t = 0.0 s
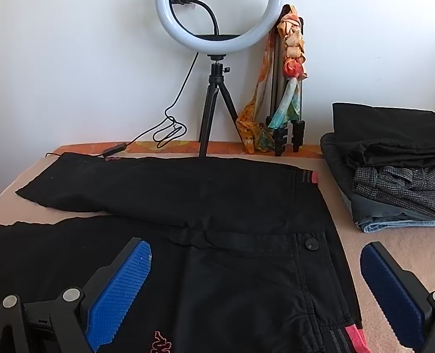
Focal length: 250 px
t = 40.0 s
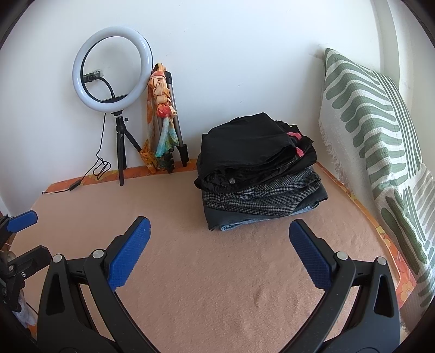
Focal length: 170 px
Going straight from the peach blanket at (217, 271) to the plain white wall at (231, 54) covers 22 inches.
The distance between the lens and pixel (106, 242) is 11 inches.
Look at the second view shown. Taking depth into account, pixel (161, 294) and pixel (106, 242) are 7 inches apart.
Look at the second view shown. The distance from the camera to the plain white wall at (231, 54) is 16 inches.
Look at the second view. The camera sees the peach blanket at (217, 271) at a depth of 10 inches.
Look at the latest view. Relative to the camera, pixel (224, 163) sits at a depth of 10 inches.
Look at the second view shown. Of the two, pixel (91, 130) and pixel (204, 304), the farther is pixel (91, 130).
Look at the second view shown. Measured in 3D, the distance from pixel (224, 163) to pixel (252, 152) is 2 inches.
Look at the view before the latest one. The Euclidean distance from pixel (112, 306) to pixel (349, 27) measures 24 inches.
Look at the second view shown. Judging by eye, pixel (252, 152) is 11 inches from the camera.
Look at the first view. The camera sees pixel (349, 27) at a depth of 17 inches.
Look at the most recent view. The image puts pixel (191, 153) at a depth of 23 inches.
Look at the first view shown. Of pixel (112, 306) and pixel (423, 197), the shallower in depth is pixel (112, 306).
